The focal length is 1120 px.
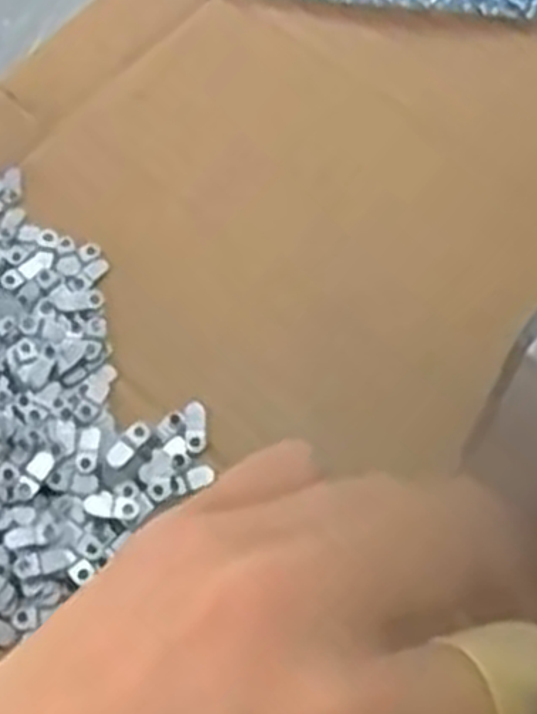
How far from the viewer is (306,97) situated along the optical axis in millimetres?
318

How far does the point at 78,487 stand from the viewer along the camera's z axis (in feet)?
0.893

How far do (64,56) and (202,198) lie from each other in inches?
2.73

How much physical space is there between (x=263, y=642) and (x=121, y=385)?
0.359ft

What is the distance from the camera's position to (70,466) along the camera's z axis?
274 mm

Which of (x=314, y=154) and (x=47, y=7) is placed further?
(x=47, y=7)

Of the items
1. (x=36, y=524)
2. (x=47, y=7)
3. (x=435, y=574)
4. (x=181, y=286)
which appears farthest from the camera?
(x=47, y=7)

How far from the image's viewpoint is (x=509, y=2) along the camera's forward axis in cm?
32.1

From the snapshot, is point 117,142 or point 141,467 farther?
point 117,142

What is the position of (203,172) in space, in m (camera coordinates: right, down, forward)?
(-0.018, -0.052, 0.312)

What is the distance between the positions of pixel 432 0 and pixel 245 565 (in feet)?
0.636

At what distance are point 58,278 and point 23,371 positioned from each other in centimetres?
2.8

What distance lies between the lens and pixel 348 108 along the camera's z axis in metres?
0.315

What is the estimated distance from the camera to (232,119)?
0.317m

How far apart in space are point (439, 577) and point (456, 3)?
0.604 feet

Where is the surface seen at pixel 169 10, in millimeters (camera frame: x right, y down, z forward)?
(-30, -107, 337)

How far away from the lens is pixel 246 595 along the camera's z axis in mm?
195

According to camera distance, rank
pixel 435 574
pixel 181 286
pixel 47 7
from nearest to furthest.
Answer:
pixel 435 574
pixel 181 286
pixel 47 7

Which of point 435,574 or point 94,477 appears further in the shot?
point 94,477

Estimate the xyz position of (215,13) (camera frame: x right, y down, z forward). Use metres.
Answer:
(-0.016, -0.105, 0.335)

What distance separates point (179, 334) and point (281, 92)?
80mm

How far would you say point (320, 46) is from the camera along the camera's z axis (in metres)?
0.326

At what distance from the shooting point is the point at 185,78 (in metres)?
0.326
